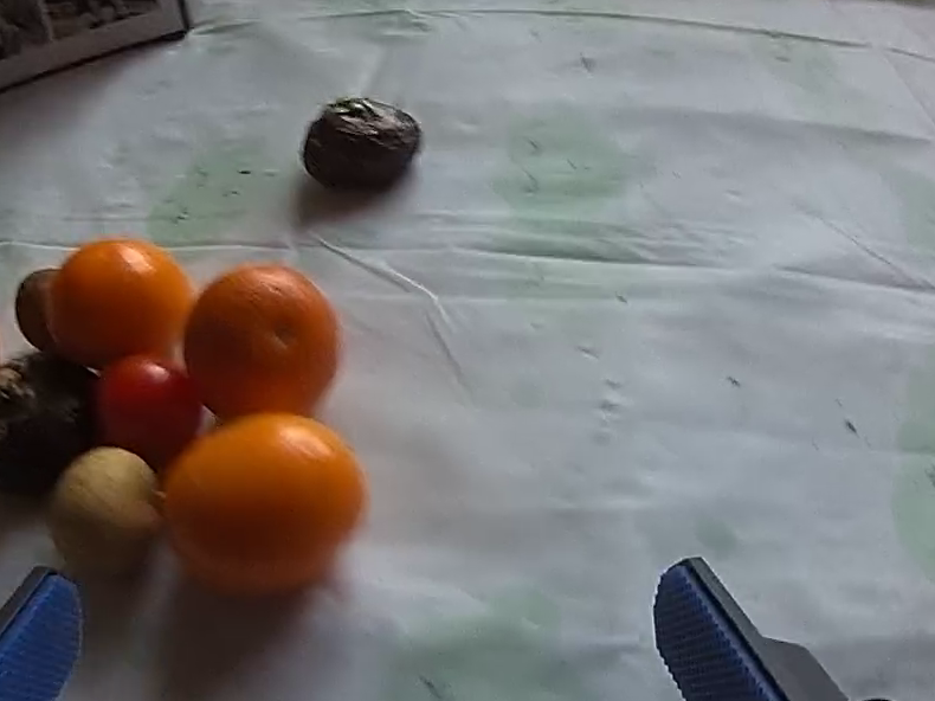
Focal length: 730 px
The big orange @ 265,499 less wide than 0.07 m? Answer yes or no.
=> Yes.
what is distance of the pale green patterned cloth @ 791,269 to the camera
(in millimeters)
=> 190 mm.
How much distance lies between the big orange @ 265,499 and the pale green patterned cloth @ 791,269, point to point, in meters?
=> 0.165 m.
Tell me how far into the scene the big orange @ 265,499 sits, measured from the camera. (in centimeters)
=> 13.4 cm.
